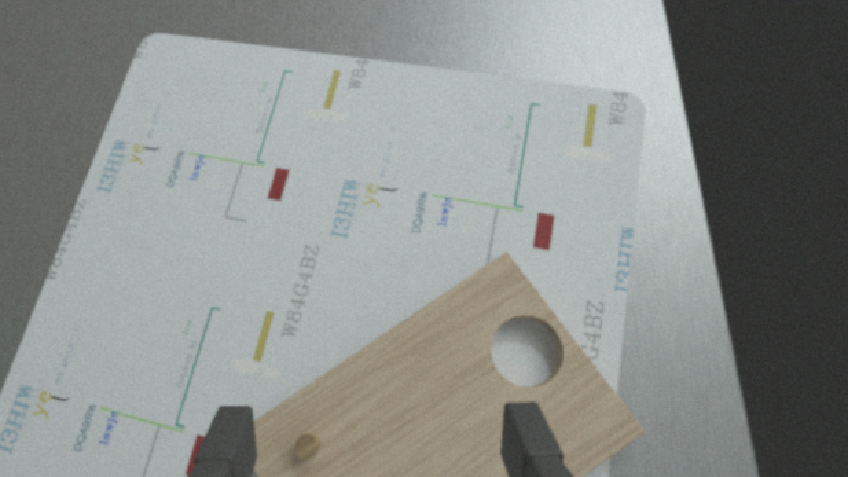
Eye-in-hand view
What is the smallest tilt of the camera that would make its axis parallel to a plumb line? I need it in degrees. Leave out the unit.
15
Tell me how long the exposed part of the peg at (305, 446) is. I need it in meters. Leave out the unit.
0.01
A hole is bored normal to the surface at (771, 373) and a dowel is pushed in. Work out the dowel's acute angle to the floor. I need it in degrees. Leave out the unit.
0
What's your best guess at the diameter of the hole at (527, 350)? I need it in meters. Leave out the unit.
0.04
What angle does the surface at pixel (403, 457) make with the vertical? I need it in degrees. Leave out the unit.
90
